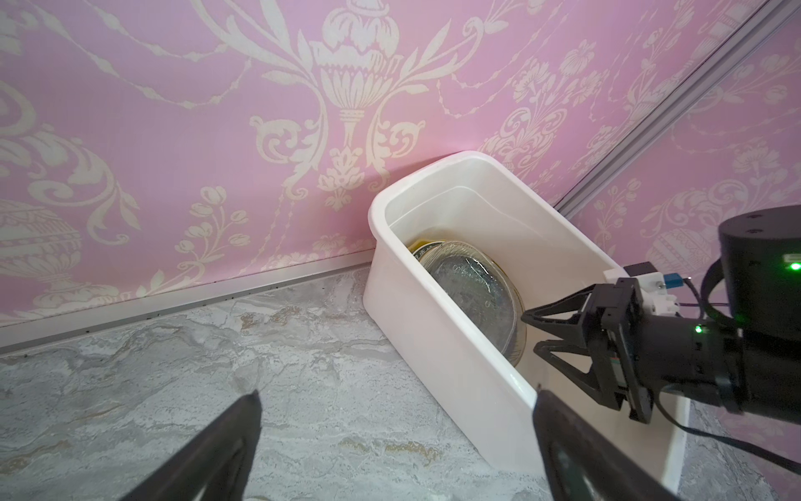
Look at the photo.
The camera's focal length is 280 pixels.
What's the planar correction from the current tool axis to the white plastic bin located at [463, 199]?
right: 10.6 cm, down: 4.6 cm
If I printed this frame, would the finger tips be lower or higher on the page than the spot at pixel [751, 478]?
higher
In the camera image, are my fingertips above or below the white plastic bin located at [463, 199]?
below
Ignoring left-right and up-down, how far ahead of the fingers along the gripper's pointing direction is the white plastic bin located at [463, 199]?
around 35.2 cm
